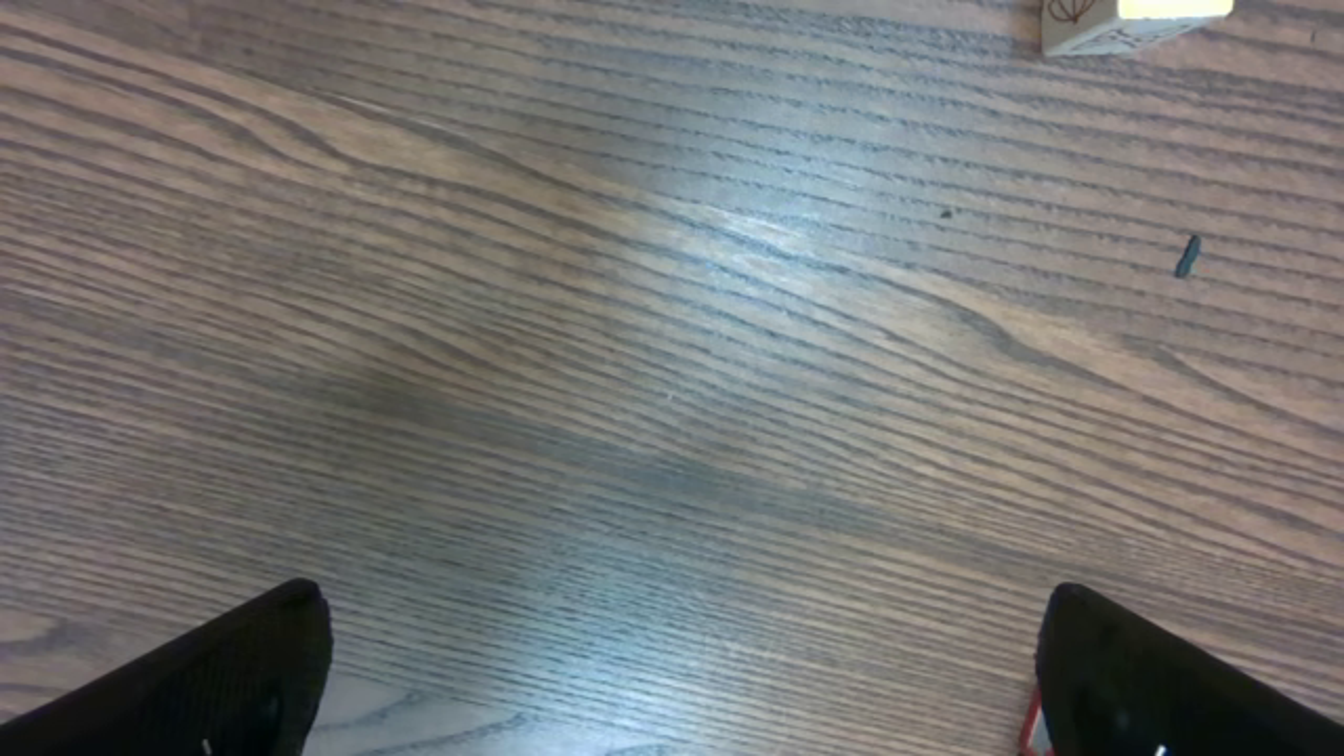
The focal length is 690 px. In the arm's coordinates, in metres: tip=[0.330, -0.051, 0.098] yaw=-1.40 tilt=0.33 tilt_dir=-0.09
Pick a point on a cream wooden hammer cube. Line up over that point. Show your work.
Cream wooden hammer cube: at (1118, 32)
Spot straight below the gripper: (638, 444)
Gap right in the image ≈ 0.121 m
Gap up in the image ≈ 0.112 m
Image right, in the arm's axes = (cos(yaw), sin(yaw)) = (cos(-1.40), sin(-1.40)) = (0.170, -0.985)
Image up, in the arm's axes = (-sin(yaw), cos(yaw)) = (0.985, 0.170)
Move = gap right × image right + gap up × image up = 0.121 × (0.170, -0.985) + 0.112 × (0.985, 0.170) = (0.131, -0.100) m
Goal = tip + move = (0.330, -0.051) + (0.131, -0.100) = (0.461, -0.151) m
Distance to move = √(0.131² + (-0.100)²) = 0.165 m
Lined up before moving (within 0.02 m)? 0.165 ≥ 0.02, so no
